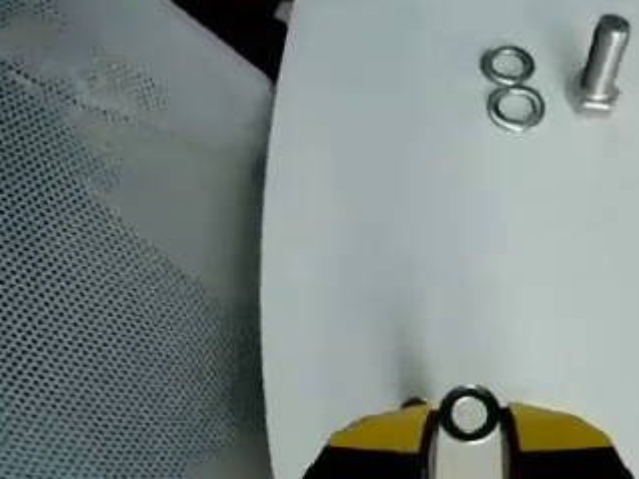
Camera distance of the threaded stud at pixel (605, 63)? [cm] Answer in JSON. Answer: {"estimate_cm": 17.0}
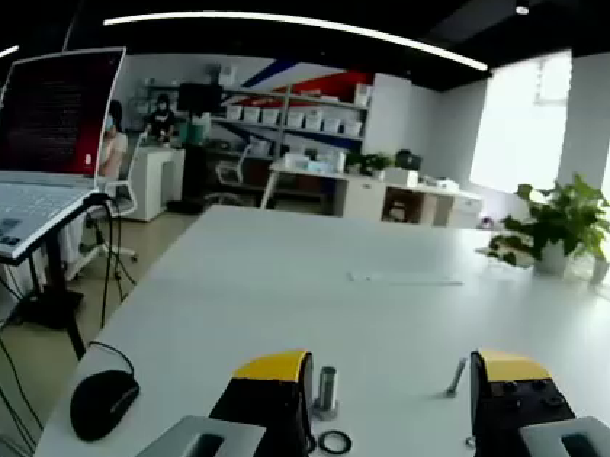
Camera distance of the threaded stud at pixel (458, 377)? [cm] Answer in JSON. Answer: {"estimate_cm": 32.0}
